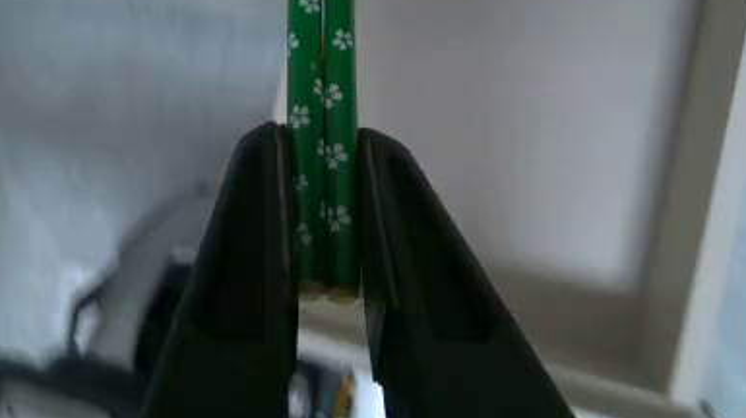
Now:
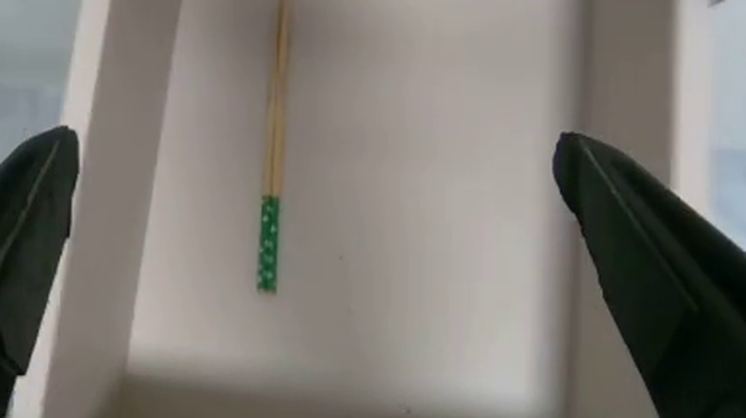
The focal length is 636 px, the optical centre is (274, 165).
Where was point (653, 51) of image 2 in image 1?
[739, 4]
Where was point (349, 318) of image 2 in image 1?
[480, 195]
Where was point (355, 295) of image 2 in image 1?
[486, 179]
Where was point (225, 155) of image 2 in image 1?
[395, 71]
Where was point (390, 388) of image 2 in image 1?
[506, 247]
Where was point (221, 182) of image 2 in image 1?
[391, 91]
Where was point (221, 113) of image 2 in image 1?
[395, 39]
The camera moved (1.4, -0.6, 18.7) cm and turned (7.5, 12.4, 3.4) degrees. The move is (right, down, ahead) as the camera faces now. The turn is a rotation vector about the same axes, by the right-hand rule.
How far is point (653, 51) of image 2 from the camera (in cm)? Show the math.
Match in image 1: (739, 4)
Lens distortion: small
With the camera's turn undone = (739, 4) rotated by (-7.5, -12.4, -3.4) degrees = (540, 84)
Parallax in x = 540 - 653 = -113 px
Pixels from centre = 540 - 274 = 266 px
Depth = (focal length * move right - pixels from centre * move ahead) / parallax = (636 * 1.4 - 266 * 18.7) / (-113) = (890.4 - 4974.2) / (-113) = -4083.8 / (-113) = 36.1 cm
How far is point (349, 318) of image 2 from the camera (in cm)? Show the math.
Match in image 1: (480, 195)
Lens distortion: small
With the camera's turn undone = (480, 195) rotated by (-7.5, -12.4, -3.4) degrees = (341, 268)
Parallax in y = 268 - 318 = -50 px
Pixels from centre = 268 - 165 = 103 px
Depth = (focal length * move down - pixels from centre * move ahead) / parallax = (636 * (-0.6) - 103 * 18.7) / (-50) = (-381.6 - 1926.1) / (-50) = -2307.7 / (-50) = 46.2 cm
